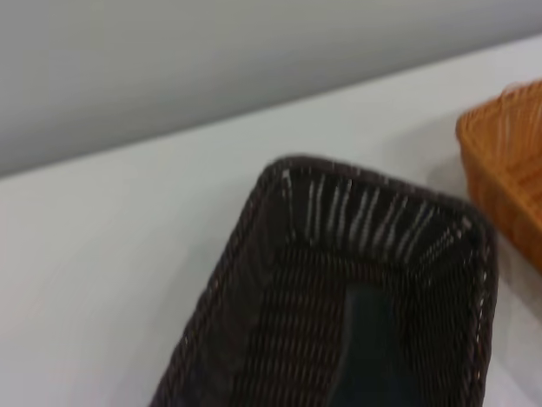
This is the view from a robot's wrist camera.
- the empty grey wall at (210, 72) or pixel (525, 34) in front: The empty grey wall at (210, 72).
- depth at pixel (215, 151): 65 centimetres.
- pixel (376, 161) z distance from camera: 64 centimetres.
- shallower of pixel (61, 136) and pixel (433, 35): Pixel (61, 136).
- sensor-to-pixel (217, 34) distance: 65 centimetres.
- real distance pixel (433, 35) to the empty grey wall at (210, 72): 34 centimetres.
- pixel (119, 328) depth: 50 centimetres.
